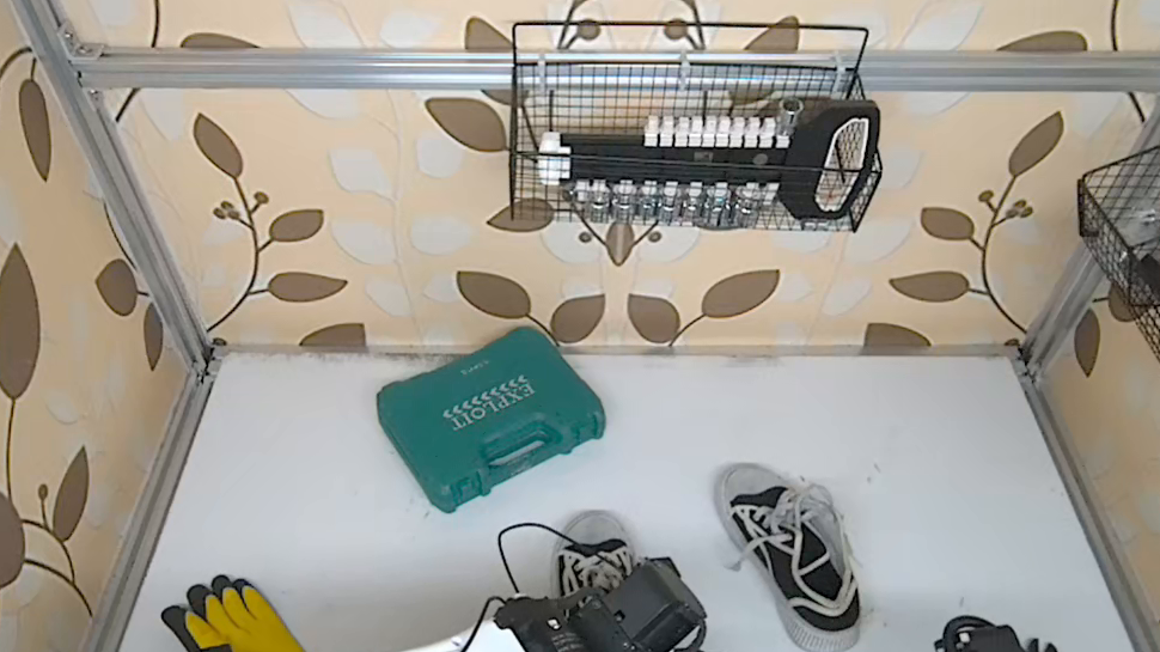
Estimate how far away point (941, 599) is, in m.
0.989
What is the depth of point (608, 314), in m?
1.219
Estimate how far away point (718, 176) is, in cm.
87.3
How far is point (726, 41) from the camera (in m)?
0.921
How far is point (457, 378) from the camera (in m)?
1.135
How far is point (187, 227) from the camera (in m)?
1.118
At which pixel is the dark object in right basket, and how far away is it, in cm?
(1148, 276), 78.3 cm
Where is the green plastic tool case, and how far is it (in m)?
(478, 418), 1.089 m
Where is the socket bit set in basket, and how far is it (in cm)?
(819, 157), 85.0 cm
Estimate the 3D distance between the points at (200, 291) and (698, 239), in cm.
67.4
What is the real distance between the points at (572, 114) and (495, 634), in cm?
61.7
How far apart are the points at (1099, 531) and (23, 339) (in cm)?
126.0
